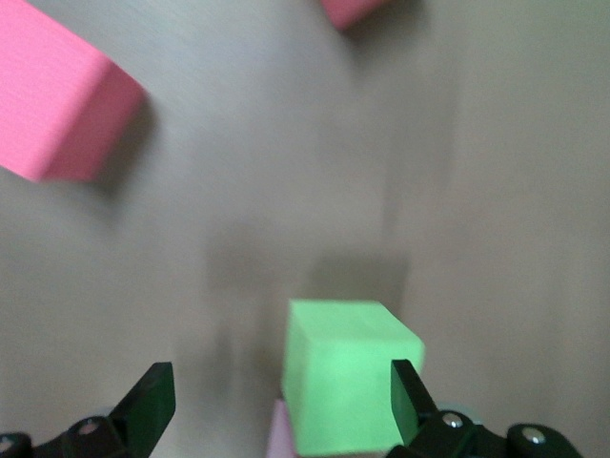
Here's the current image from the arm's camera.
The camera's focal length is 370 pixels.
the green block at (349,366) left/right of gripper ... Right
camera depth of the green block at (349,366) ... 16.7 centimeters
